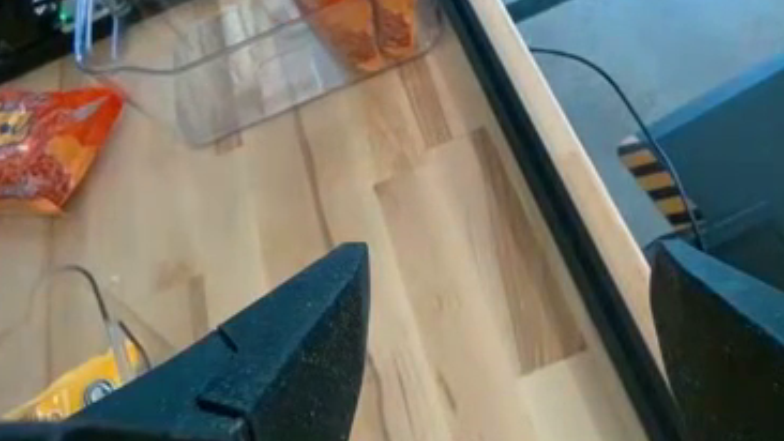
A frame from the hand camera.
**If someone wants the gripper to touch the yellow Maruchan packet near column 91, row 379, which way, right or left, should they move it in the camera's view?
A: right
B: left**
B

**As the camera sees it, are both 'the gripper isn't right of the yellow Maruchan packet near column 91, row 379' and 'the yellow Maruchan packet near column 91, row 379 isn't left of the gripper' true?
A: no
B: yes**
A

